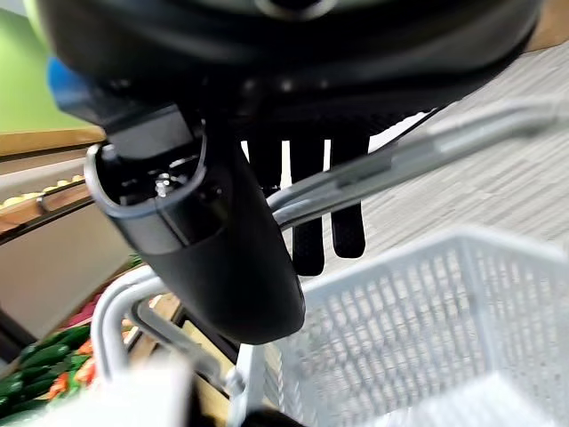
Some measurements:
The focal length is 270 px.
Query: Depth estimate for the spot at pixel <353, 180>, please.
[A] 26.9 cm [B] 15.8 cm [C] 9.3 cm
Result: C
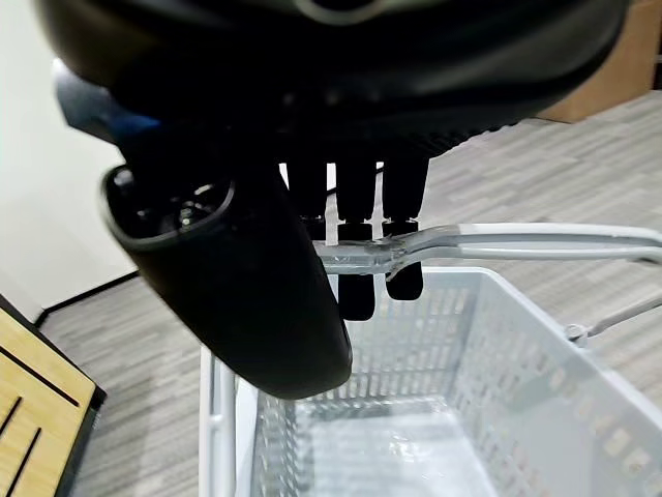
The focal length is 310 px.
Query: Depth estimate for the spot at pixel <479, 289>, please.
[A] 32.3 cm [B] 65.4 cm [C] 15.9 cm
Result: A
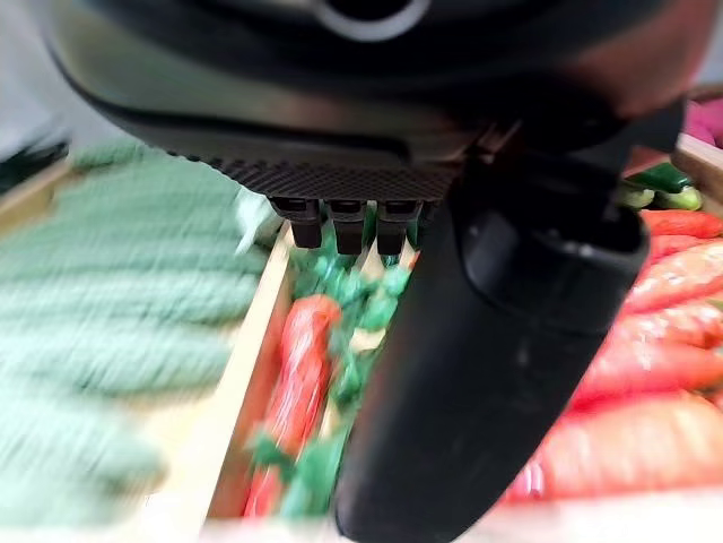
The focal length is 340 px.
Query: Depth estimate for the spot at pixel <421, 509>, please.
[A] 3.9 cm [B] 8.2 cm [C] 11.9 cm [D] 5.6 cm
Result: B
